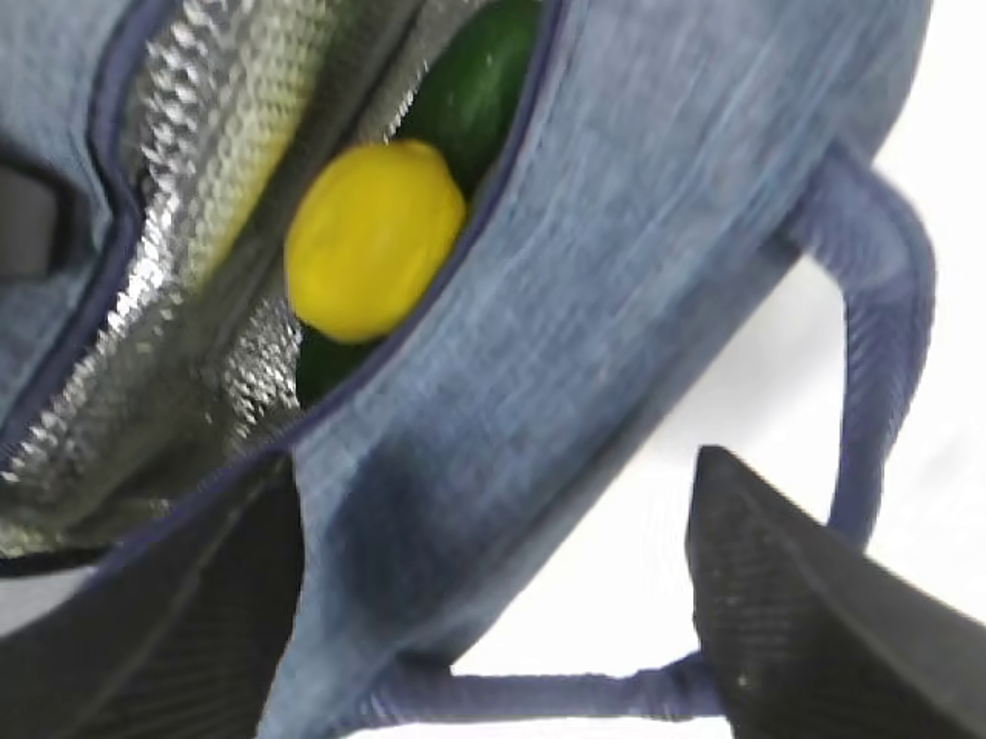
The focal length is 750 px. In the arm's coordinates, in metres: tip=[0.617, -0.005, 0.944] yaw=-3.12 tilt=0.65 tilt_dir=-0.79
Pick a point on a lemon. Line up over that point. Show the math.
Lemon: at (373, 239)
Going straight down, the gripper lands at: (696, 423)
Error right in the image ≈ -0.069 m
Error up in the image ≈ 0.056 m
Image right, in the arm's axes = (cos(yaw), sin(yaw)) = (cos(-3.12), sin(-3.12)) = (-1.000, -0.022)
Image up, in the arm's axes = (-sin(yaw), cos(yaw)) = (0.022, -1.000)
Move = error right × image right + error up × image up = -0.069 × (-1.000, -0.022) + 0.056 × (0.022, -1.000) = (0.070, -0.054) m
Goal = tip + move = (0.617, -0.005) + (0.070, -0.054) = (0.687, -0.059) m
Length of the move = √(0.070² + (-0.054)²) = 0.088 m
Already lined up (within 0.02 m)? 0.088 ≥ 0.02, so no
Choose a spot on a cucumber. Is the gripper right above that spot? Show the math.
Cucumber: at (476, 76)
Going straight down, the gripper lands at: (696, 423)
Error right in the image ≈ -0.052 m
Error up in the image ≈ 0.110 m
Image right, in the arm's axes = (cos(yaw), sin(yaw)) = (cos(-3.12), sin(-3.12)) = (-1.000, -0.022)
Image up, in the arm's axes = (-sin(yaw), cos(yaw)) = (0.022, -1.000)
Move = error right × image right + error up × image up = -0.052 × (-1.000, -0.022) + 0.110 × (0.022, -1.000) = (0.054, -0.109) m
Goal = tip + move = (0.617, -0.005) + (0.054, -0.109) = (0.671, -0.114) m
Length of the move = √(0.054² + (-0.109)²) = 0.122 m
Lined up (within 0.02 m)? 0.122 ≥ 0.02, so no
